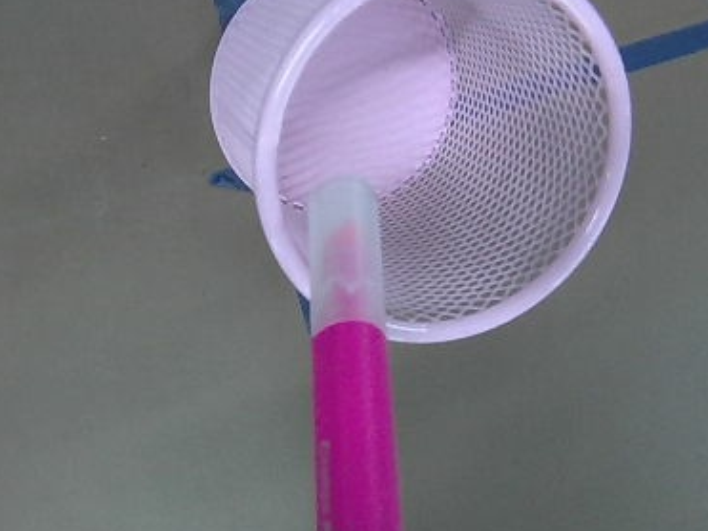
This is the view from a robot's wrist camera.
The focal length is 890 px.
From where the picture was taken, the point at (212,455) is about 325 millimetres away.
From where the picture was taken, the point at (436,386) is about 343 millimetres away.
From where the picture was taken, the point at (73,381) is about 299 millimetres away.
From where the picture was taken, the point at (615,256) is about 346 millimetres away.
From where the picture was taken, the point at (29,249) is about 279 millimetres away.
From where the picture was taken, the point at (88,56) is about 265 millimetres away.
